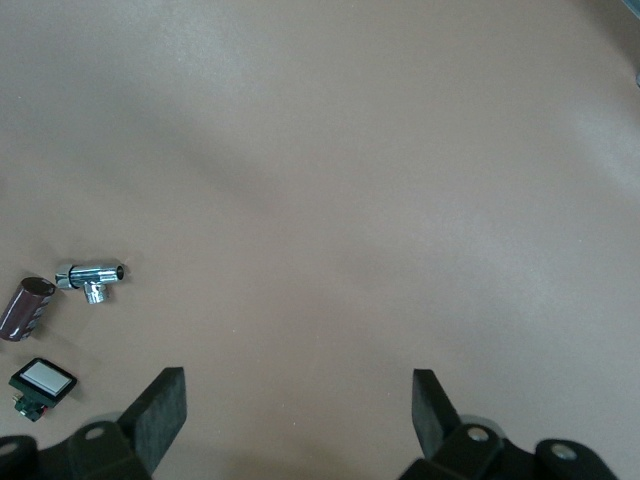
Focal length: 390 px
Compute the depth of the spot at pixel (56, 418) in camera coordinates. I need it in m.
The depth is 0.430m.
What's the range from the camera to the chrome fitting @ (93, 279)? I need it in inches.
14.8in or so.
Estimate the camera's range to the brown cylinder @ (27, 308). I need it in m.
Close to 0.378m.
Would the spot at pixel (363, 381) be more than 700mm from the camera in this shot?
no
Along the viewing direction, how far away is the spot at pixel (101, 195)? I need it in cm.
Roughly 37.8cm from the viewpoint.
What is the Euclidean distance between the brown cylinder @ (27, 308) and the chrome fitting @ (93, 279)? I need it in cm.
About 7.3cm.
